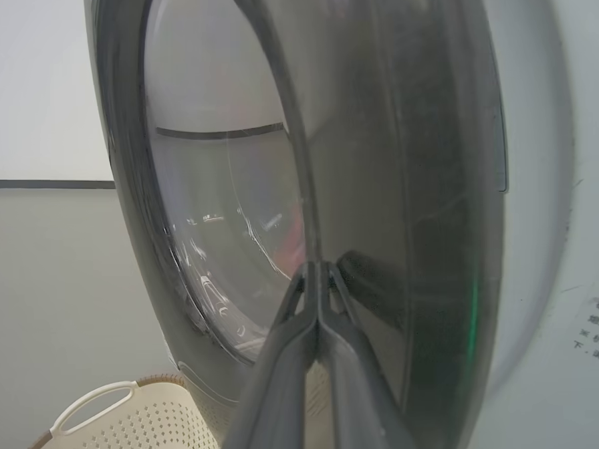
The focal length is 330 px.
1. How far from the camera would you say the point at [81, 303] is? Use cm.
81.2 centimeters
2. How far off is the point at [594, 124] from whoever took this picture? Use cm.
9.2 centimeters
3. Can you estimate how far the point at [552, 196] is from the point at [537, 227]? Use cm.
1.3 centimeters
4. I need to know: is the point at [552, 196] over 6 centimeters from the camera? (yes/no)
yes
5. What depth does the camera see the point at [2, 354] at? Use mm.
658 millimeters
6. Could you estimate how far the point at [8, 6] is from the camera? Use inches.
48.5 inches
